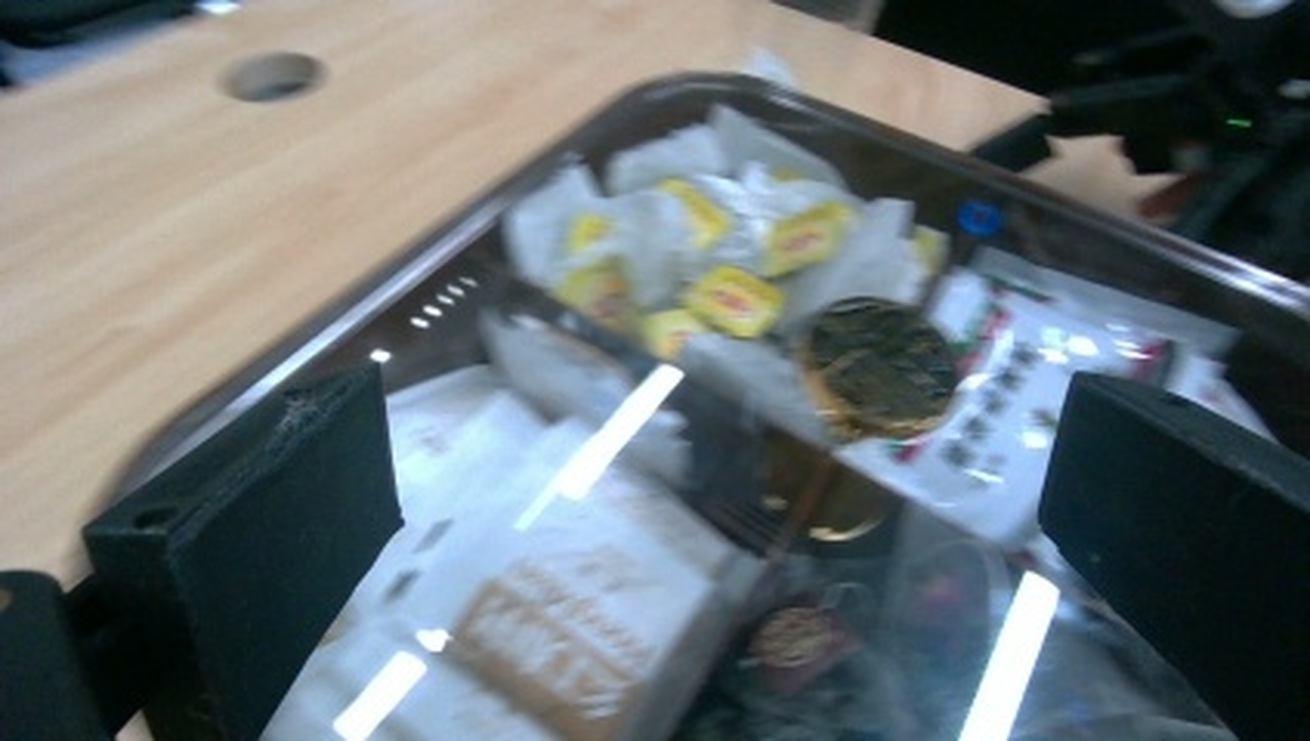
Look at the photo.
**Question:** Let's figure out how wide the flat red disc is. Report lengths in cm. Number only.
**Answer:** not in the image

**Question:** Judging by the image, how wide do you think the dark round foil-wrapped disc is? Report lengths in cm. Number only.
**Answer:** 3.2

